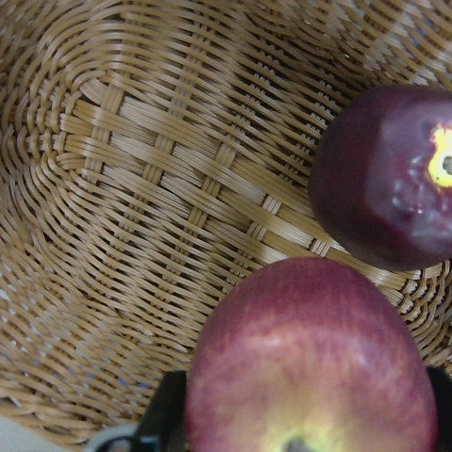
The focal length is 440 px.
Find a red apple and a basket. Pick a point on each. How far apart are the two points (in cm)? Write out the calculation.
Red apple: at (308, 364), depth ≈ 11.6 cm
Basket: at (142, 134), depth ≈ 22.1 cm
Offset across the image ≈ 11.2 cm
Depth offset = 22.1 - 11.6 = 10.5 cm
Straight-line distance = √(offset across the image² + depth offset²) = √(11.2² + 10.5²) = 15.4 cm
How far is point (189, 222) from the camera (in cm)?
22.7
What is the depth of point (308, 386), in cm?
11.5
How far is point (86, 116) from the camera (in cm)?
21.7
